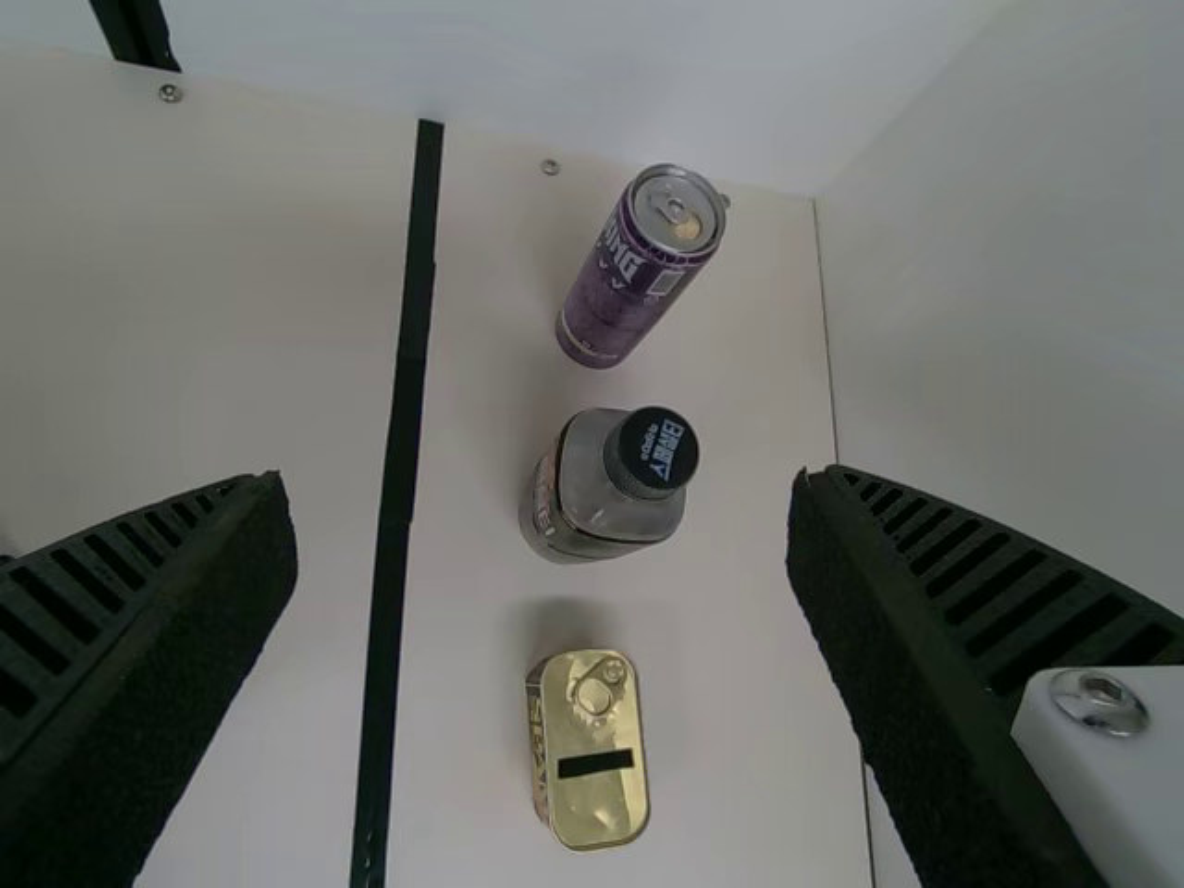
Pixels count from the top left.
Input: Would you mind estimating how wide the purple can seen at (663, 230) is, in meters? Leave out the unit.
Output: 0.053
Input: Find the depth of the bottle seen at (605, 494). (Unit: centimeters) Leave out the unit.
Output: 33.7
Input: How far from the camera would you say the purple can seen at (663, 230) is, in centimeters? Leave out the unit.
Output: 36.9
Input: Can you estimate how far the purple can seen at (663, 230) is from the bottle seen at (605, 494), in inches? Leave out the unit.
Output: 5.5
